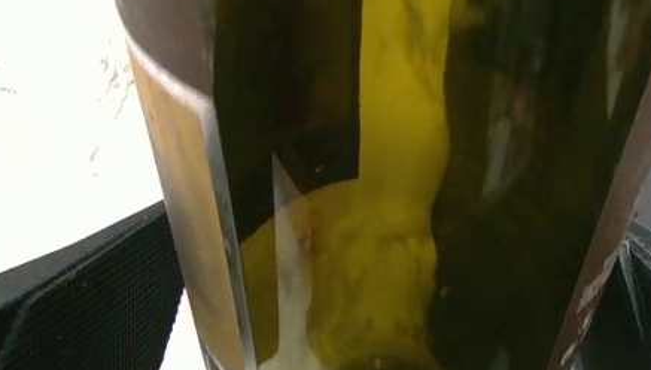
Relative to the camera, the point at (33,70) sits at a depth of 34.8 centimetres.
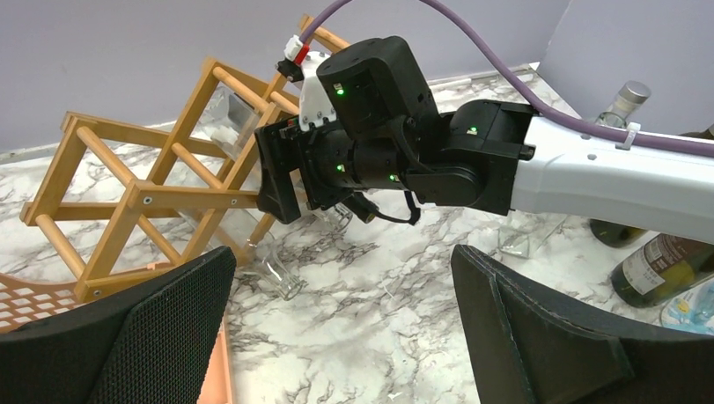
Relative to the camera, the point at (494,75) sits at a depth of 89.1 centimetres.
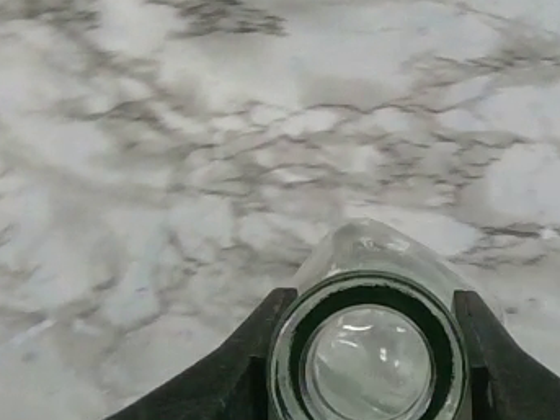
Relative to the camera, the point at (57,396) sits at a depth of 44.7 centimetres.
